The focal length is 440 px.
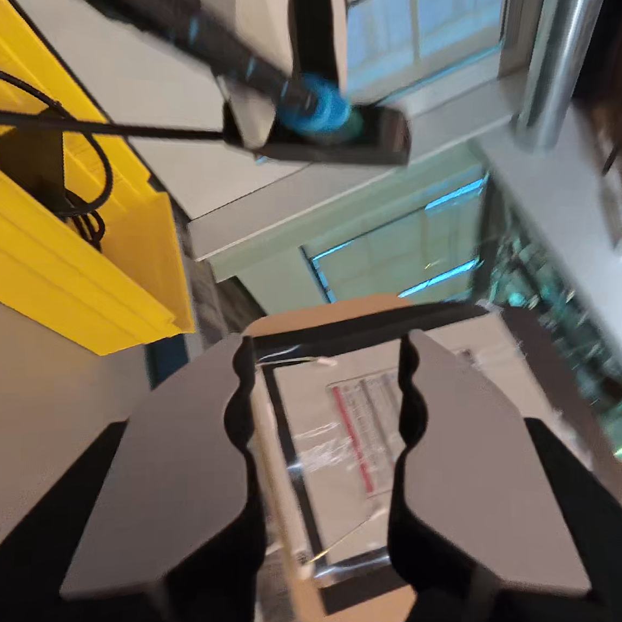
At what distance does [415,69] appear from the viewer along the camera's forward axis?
3438 millimetres

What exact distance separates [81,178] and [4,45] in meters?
0.131

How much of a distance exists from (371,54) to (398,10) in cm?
29.3

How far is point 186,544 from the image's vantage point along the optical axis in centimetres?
6.5

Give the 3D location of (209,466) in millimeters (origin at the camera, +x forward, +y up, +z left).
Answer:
(80, -30, 19)

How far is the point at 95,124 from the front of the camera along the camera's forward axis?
0.631 ft

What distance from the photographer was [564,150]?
328.6 cm

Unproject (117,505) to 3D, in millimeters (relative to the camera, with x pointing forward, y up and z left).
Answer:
(72, -34, 33)

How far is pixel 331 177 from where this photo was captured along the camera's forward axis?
3.617 metres

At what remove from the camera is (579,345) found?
3.702 m

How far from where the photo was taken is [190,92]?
301.6 centimetres

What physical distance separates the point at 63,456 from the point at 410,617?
37.7 cm

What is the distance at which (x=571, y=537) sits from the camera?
6.3cm

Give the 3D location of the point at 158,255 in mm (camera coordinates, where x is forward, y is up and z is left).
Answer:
(517, 58, 174)

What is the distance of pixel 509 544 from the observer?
0.062 meters
